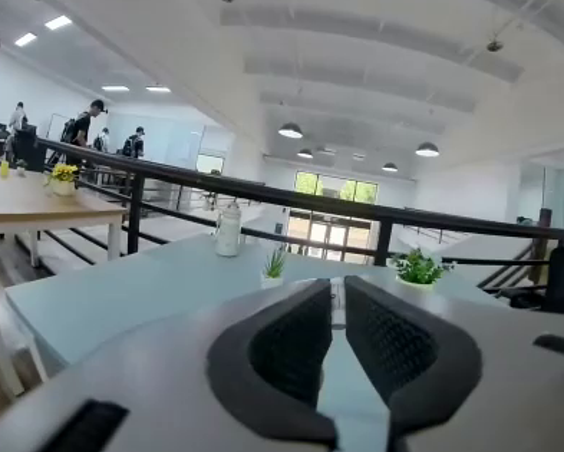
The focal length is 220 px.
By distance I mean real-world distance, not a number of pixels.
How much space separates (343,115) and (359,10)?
2.727 m

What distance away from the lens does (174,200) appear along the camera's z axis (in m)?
3.875

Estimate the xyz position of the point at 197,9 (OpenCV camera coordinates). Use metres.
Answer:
(-1.499, -3.056, 2.275)

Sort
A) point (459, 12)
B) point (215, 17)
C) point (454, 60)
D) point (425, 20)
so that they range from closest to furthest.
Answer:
point (459, 12) < point (425, 20) < point (454, 60) < point (215, 17)

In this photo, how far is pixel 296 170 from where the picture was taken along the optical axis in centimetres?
630.8

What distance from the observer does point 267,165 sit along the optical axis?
6.438m

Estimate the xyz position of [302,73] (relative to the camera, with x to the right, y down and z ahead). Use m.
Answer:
(0.282, -3.064, 3.742)

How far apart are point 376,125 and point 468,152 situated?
237.5 cm

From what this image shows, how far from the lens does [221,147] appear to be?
490.8 cm

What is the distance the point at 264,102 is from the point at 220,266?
17.451ft

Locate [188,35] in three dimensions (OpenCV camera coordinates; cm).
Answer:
(-155.4, -264.1, 243.1)

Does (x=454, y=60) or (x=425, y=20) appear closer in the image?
(x=425, y=20)

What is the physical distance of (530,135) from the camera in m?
1.932

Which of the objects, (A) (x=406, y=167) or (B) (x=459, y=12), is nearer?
(B) (x=459, y=12)

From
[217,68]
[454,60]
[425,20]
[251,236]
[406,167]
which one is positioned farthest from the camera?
[406,167]

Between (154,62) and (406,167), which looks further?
(406,167)

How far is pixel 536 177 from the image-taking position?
2601 mm

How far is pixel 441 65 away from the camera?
7.771ft

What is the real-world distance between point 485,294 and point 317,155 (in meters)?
5.906

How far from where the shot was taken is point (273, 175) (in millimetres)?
6397

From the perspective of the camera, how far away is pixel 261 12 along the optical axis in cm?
247.8

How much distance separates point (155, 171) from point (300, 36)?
3.420 meters

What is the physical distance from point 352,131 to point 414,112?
5.735ft
